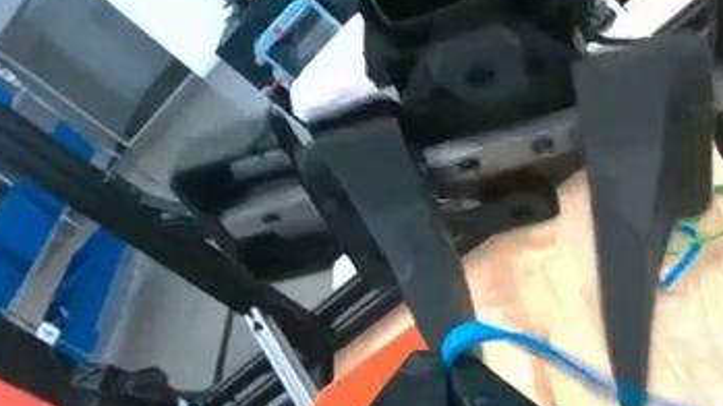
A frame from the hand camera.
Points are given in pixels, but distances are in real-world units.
How much distance lies between pixel (384, 13) and pixel (206, 332), point to point? Tell me briefly.
I'd say 3.361 meters.
I'm wondering how far pixel (624, 146) is from pixel (523, 365). Tell me briefly.
Just about 0.393 meters.
Measure pixel (421, 218) to pixel (608, 210), straight line. Tell me briefly.
About 0.042 meters.
What is the distance between the camera and pixel (523, 365)? Tell me briefly.
Looks like 0.509 meters.
Need the farther of pixel (384, 13) and pixel (624, 146) from the camera. Tell me briefly.
pixel (384, 13)
Guess how far pixel (421, 218) is from the lens. Tell me briefly.
It's roughly 0.160 meters from the lens.
